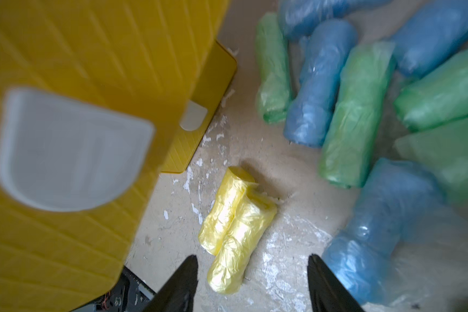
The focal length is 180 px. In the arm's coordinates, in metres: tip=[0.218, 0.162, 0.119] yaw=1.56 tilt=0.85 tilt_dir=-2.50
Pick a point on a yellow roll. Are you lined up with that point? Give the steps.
Yellow roll: at (256, 210)
Where the gripper would land if lowered vertically: (313, 233)
Gap right in the picture ≈ -0.044 m
Gap up in the picture ≈ 0.021 m
Picture right, in the arm's axes = (cos(yaw), sin(yaw)) = (cos(1.56), sin(1.56)) = (0.011, 1.000)
Picture up, in the arm's axes = (-sin(yaw), cos(yaw)) = (-1.000, 0.011)
Move = gap right × picture right + gap up × picture up = -0.044 × (0.011, 1.000) + 0.021 × (-1.000, 0.011) = (-0.021, -0.044) m
New position = tip + move = (0.218, 0.162) + (-0.021, -0.044) = (0.197, 0.118) m
Distance to move = √((-0.021)² + (-0.044)²) = 0.049 m
Lined up (within 0.02 m)? 0.049 ≥ 0.02, so no
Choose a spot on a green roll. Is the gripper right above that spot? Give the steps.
Green roll: at (366, 73)
Where the gripper would land if lowered vertically: (313, 233)
Gap right in the picture ≈ 0.058 m
Gap up in the picture ≈ 0.122 m
Picture right, in the arm's axes = (cos(yaw), sin(yaw)) = (cos(1.56), sin(1.56)) = (0.011, 1.000)
Picture up, in the arm's axes = (-sin(yaw), cos(yaw)) = (-1.000, 0.011)
Move = gap right × picture right + gap up × picture up = 0.058 × (0.011, 1.000) + 0.122 × (-1.000, 0.011) = (-0.121, 0.059) m
New position = tip + move = (0.218, 0.162) + (-0.121, 0.059) = (0.097, 0.221) m
Distance to move = √((-0.121)² + 0.059²) = 0.135 m
Lined up (within 0.02 m)? 0.135 ≥ 0.02, so no
